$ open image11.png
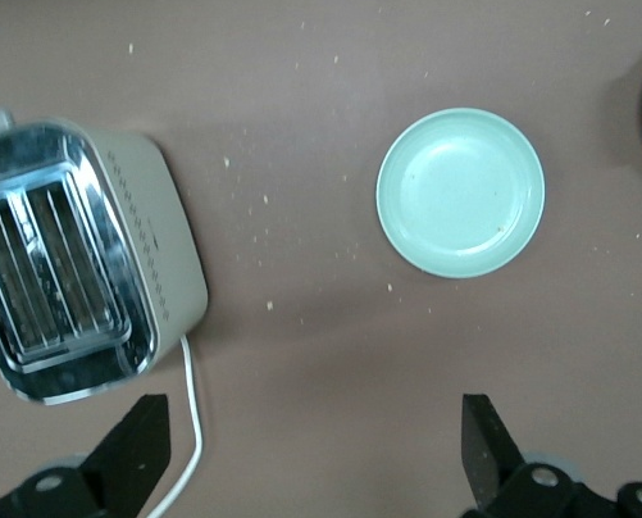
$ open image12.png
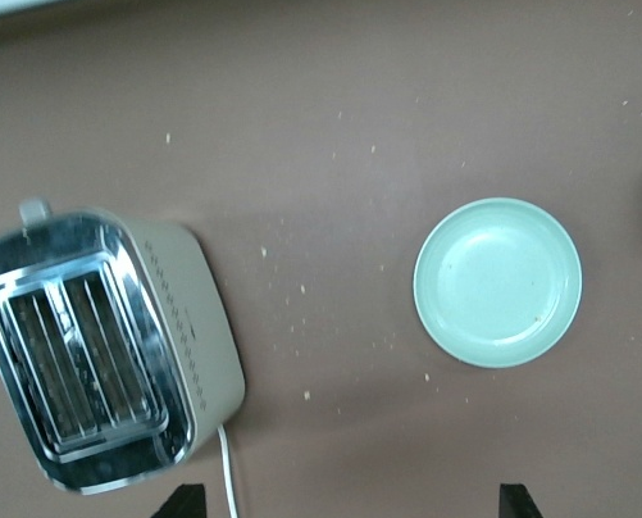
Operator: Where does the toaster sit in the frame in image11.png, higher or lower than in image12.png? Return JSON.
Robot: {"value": "higher"}
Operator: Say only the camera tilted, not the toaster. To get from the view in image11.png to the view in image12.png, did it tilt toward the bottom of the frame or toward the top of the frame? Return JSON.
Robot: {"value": "toward the top of the frame"}
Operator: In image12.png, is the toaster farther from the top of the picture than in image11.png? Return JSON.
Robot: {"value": "yes"}
